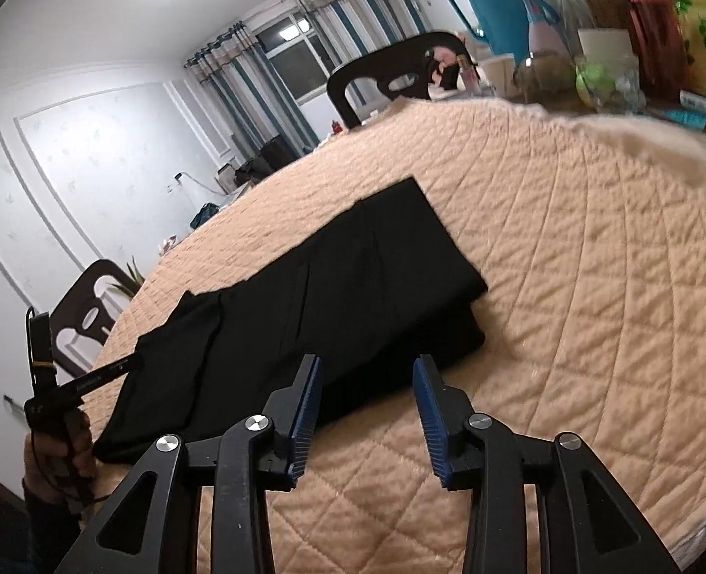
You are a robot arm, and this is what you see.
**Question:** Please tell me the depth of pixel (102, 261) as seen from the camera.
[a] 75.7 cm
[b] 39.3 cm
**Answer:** [a] 75.7 cm

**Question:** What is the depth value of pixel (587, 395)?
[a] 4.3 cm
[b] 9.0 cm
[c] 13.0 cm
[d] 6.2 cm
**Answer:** [b] 9.0 cm

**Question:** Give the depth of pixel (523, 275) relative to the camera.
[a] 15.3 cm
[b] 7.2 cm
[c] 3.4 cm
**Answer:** [a] 15.3 cm

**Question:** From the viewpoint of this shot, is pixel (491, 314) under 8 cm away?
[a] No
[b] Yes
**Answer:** [a] No

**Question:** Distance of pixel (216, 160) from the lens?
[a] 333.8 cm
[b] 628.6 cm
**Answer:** [a] 333.8 cm

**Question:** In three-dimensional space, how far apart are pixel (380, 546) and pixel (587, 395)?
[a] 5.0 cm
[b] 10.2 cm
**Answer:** [b] 10.2 cm

